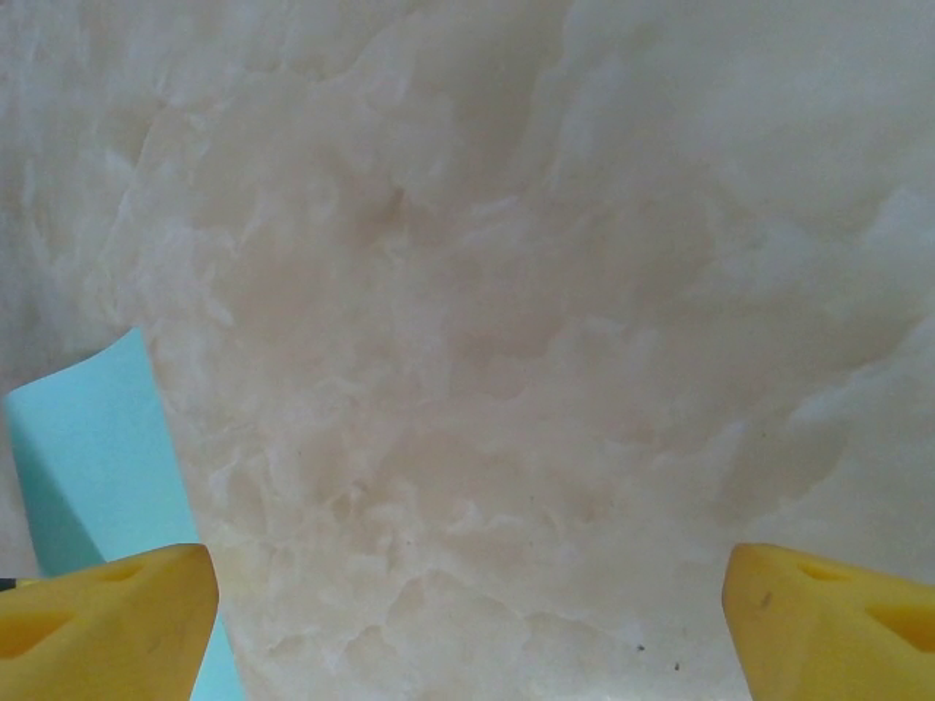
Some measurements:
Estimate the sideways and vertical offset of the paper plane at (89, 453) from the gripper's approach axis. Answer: left 179 millimetres; down 86 millimetres
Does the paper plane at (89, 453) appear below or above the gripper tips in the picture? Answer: above
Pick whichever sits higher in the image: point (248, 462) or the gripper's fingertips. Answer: point (248, 462)
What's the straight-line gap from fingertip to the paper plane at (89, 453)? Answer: 252 millimetres
